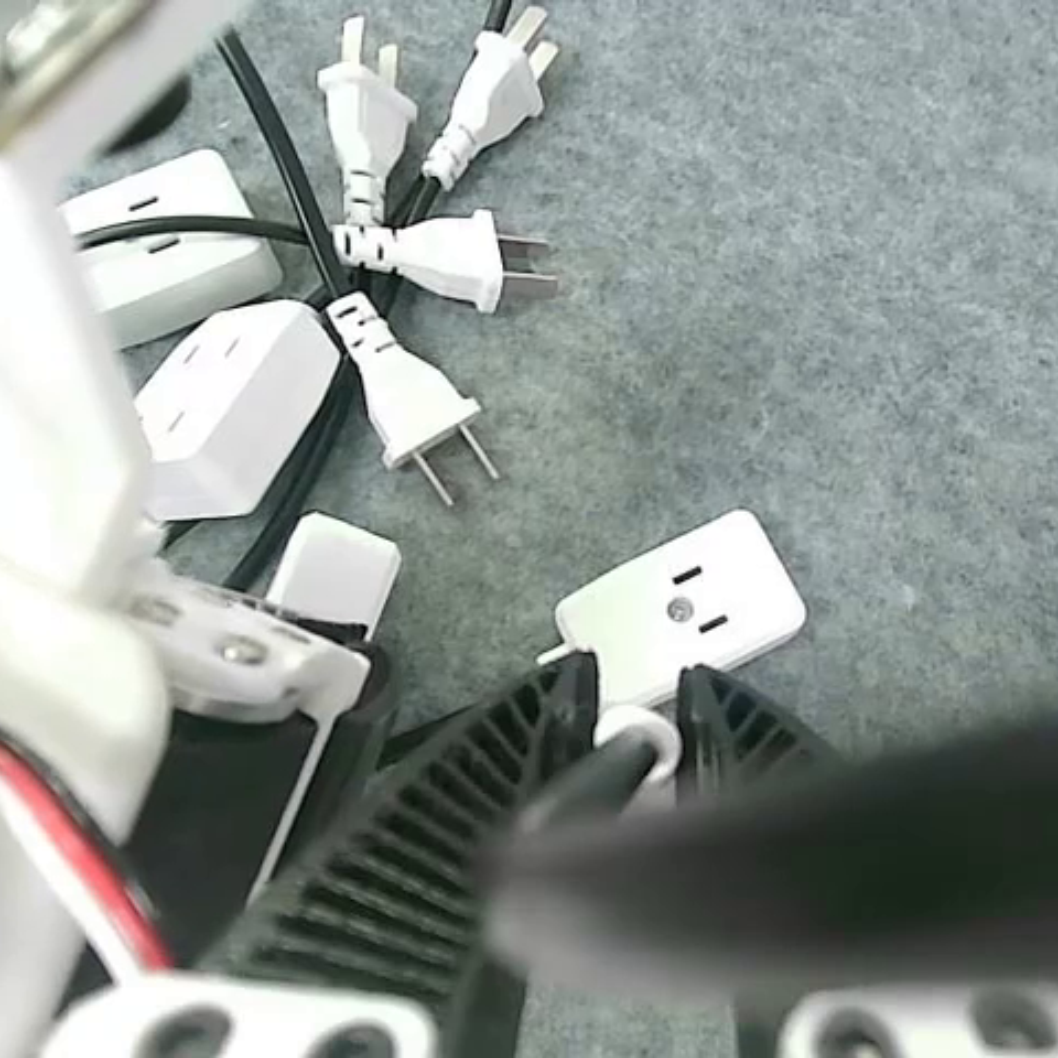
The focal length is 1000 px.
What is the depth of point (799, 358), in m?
0.267
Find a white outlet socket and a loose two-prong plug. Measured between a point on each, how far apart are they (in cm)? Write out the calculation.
White outlet socket: pixel (679, 607), depth: about 21.8 cm
Loose two-prong plug: pixel (411, 397), depth: about 22.9 cm
Gap in the image plane: about 7.7 cm
Depth gap = 22.9 - 21.8 = 1.1 cm
Total distance = sqrt(gap in the image plane^2 + depth gap^2) = sqrt(7.7^2 + 1.1^2) = 7.8 cm
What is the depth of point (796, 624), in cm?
21.9
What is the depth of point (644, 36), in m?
0.297
